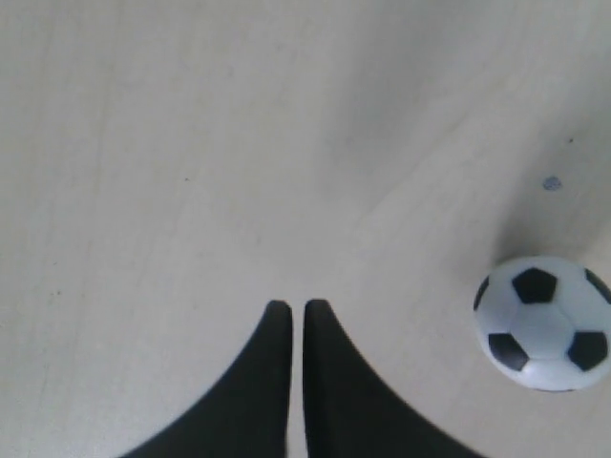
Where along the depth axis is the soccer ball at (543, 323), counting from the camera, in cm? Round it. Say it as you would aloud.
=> eleven centimetres
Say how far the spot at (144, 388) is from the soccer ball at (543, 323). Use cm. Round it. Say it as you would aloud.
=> twelve centimetres
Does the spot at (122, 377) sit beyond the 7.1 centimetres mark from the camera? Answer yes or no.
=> yes
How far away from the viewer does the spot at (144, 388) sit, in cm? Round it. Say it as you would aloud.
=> fifteen centimetres
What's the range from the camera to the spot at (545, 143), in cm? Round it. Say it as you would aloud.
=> thirteen centimetres
